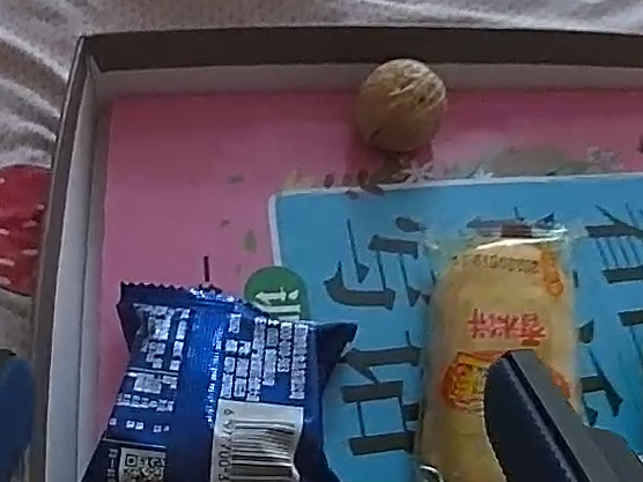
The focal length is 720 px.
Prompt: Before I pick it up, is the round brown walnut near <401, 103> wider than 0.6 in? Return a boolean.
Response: True

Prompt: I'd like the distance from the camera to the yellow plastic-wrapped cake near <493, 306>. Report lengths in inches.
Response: About 8 in

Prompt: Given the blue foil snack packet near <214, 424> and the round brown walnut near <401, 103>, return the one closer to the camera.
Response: The blue foil snack packet

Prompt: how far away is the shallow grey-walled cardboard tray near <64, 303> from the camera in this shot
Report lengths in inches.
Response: About 8 in

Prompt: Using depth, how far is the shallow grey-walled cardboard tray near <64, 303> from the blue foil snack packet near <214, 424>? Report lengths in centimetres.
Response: About 6 cm

